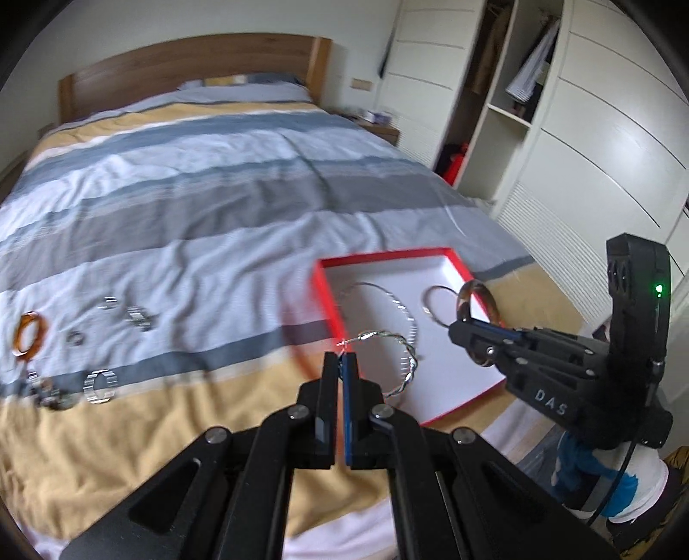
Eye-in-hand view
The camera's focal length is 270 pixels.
Input: Give the depth of the red box at x=329, y=297 relative to the camera. (in centimeters) Number only.
Output: 26.9
Input: Give the depth of the striped duvet at x=193, y=206 relative to the camera. (in centimeters) Number only.
Output: 38.7
Input: Give the depth of pixel x=538, y=318 relative to the camera. (in centimeters) Number only.
Output: 35.3
Input: Give the depth of pixel x=501, y=184 relative to the camera. (in centimeters) Number only.
Output: 144.4
